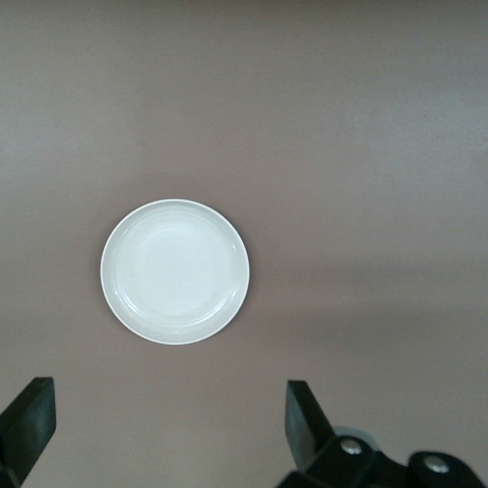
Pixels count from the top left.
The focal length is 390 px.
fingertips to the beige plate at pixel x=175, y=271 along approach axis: 38.0 cm
